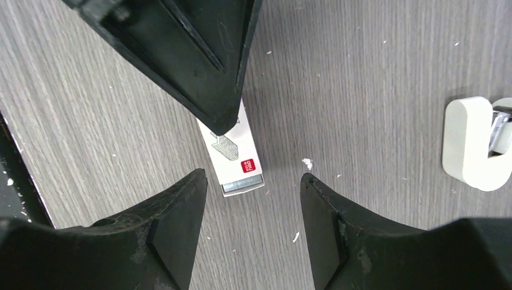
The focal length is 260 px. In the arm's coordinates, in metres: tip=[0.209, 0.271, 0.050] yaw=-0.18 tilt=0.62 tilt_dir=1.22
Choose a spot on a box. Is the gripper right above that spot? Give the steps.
Box: pixel (232, 148)
Spot straight below the gripper: (248, 162)
Error right in the picture: about -0.011 m
Error up in the picture: about 0.009 m
Picture right, in the arm's axes = (cos(yaw), sin(yaw)) = (cos(-0.18), sin(-0.18)) = (0.984, -0.179)
Picture up, in the arm's axes = (-sin(yaw), cos(yaw)) = (0.179, 0.984)
Move = error right * picture right + error up * picture up = -0.011 * (0.984, -0.179) + 0.009 * (0.179, 0.984) = (-0.009, 0.011) m
Goal = tip + move = (0.209, 0.271) + (-0.009, 0.011) = (0.200, 0.282) m
Length of the move = sqrt((-0.009)^2 + 0.011^2) = 0.014 m
Lined up (within 0.02 m)? 0.014 < 0.02, so yes
